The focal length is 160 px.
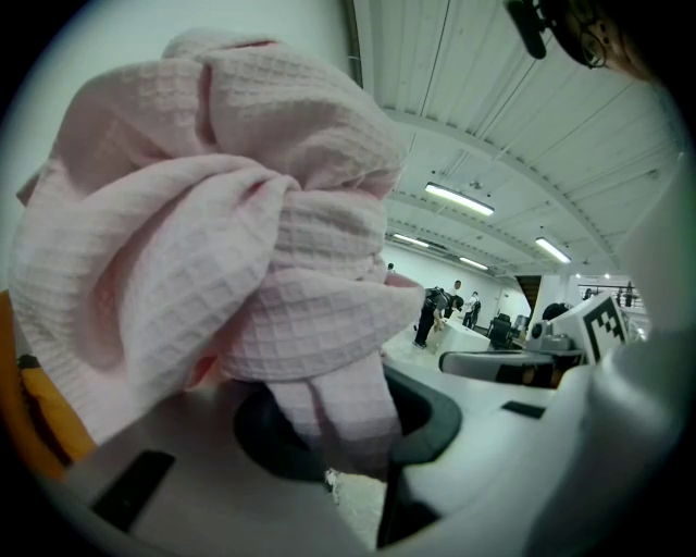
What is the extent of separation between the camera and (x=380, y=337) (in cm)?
7.1

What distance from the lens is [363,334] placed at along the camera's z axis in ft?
0.223

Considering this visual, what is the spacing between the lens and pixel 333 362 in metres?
0.063

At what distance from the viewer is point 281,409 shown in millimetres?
57

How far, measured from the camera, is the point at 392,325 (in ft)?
0.243

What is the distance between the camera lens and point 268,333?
62 millimetres

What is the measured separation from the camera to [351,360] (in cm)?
6.5

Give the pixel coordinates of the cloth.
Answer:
(228, 240)

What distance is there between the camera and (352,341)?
2.61 inches
